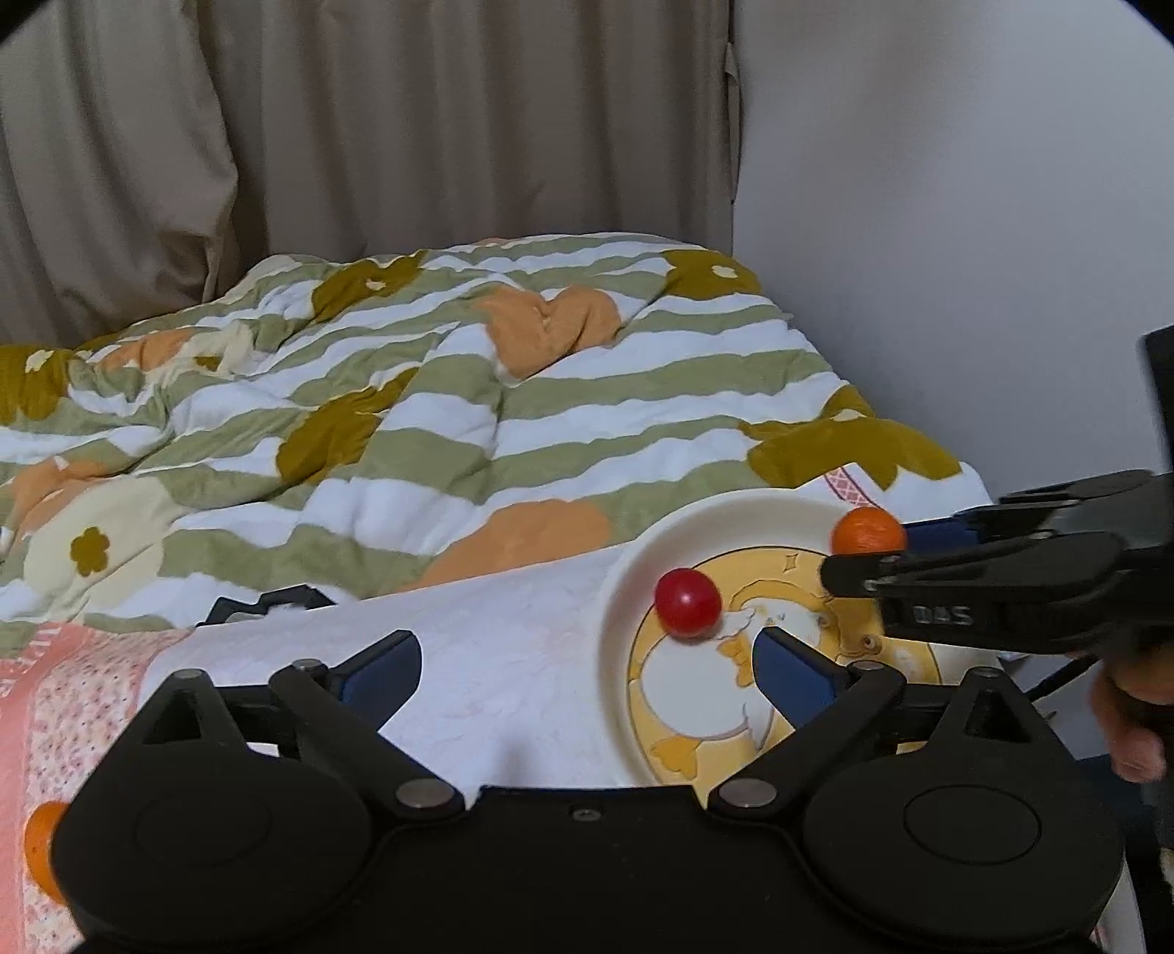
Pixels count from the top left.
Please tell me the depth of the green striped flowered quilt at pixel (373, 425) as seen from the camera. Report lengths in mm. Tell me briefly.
Somewhere near 606 millimeters.

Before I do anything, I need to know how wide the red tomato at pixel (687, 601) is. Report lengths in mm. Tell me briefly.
Best guess: 30 millimeters.

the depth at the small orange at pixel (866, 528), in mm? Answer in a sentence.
The depth is 216 millimeters.

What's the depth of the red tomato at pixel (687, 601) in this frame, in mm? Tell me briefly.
Roughly 242 millimeters from the viewpoint.

